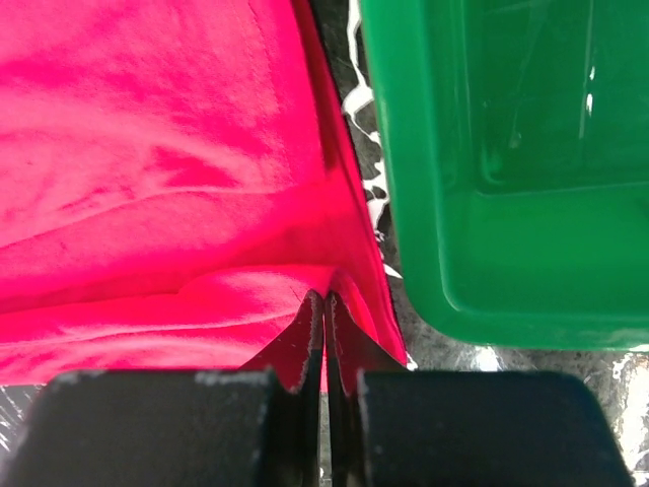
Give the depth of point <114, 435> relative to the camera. 3.1 cm.
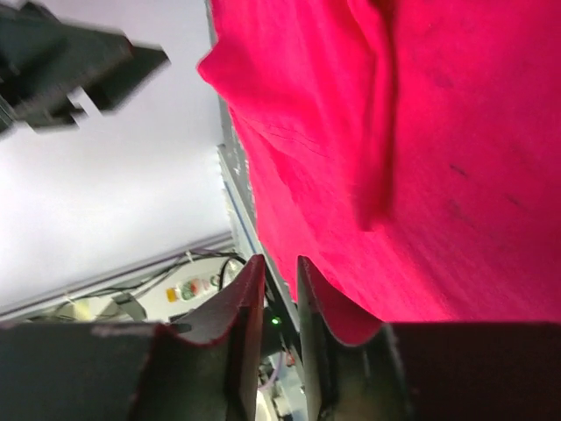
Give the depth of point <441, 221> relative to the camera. 11.2 cm.
